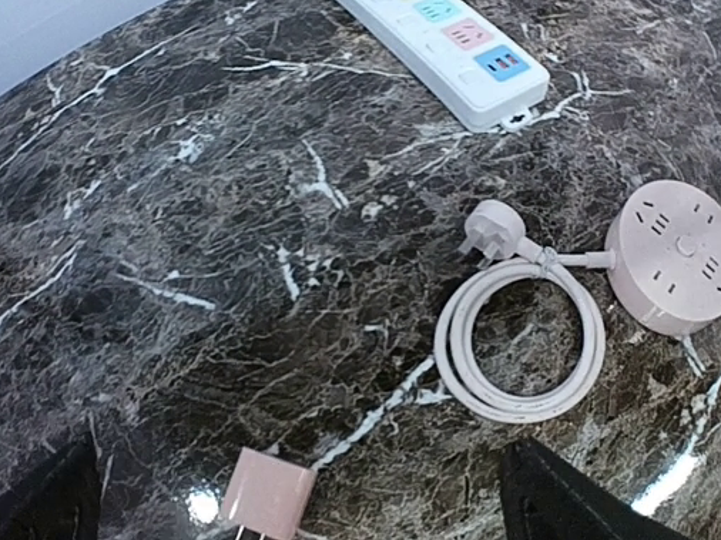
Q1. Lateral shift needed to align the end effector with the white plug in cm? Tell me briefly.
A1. From here, 11.1 cm right.

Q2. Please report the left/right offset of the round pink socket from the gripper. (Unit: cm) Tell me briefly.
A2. Looks like 23.2 cm right.

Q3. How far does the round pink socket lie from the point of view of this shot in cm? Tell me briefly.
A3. Close to 23.7 cm.

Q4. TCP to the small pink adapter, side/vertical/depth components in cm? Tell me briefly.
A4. Roughly 1.7 cm left, 13.8 cm down and 8.2 cm forward.

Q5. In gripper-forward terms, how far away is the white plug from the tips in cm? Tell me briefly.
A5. About 18.7 cm along the axis.

